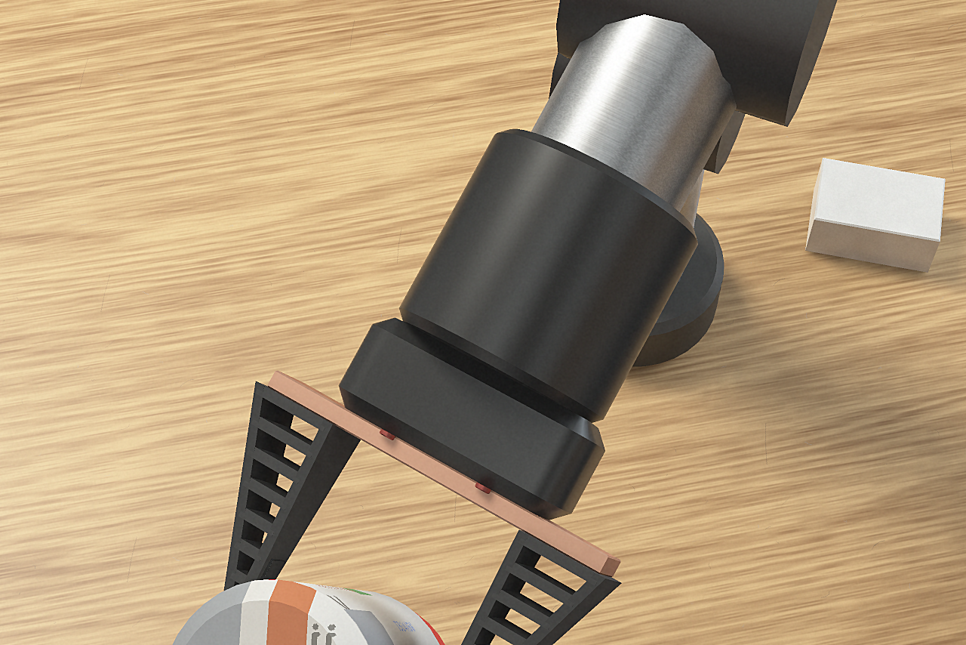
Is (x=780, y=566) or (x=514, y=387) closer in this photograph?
(x=514, y=387)

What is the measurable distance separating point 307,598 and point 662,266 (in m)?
0.140

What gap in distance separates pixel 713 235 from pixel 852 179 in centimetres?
8.5

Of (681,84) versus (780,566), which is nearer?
(681,84)

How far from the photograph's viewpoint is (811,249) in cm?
85.4

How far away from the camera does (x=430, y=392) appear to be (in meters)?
0.492

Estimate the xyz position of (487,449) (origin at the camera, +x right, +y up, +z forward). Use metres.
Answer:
(0.001, -0.037, 0.485)

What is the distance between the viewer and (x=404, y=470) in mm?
783

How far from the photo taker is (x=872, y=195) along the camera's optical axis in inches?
33.13

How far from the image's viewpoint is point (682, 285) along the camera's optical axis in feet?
2.629

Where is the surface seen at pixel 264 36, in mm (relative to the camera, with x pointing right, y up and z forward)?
(-124, 162, 938)

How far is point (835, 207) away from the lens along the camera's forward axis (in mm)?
837

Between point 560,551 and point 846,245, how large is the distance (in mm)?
414

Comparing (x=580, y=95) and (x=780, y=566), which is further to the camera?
(x=780, y=566)

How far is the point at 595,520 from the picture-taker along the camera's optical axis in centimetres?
76.9

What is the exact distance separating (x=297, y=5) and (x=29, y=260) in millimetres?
221

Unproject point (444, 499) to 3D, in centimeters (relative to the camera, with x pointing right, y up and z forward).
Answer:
(-1.8, -8.3, 77.5)

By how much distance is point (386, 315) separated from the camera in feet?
2.731

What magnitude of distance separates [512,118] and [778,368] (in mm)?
207

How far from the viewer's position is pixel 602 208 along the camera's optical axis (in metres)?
0.474

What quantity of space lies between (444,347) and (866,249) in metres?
0.406
